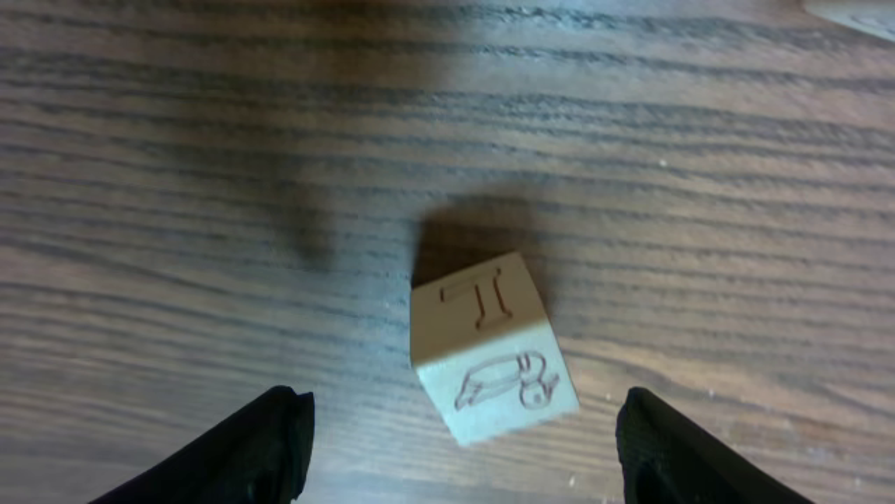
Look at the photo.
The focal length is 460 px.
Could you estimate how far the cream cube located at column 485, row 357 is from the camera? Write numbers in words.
Ten centimetres

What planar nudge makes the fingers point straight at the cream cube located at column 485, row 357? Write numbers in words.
Right by one centimetre / up by one centimetre

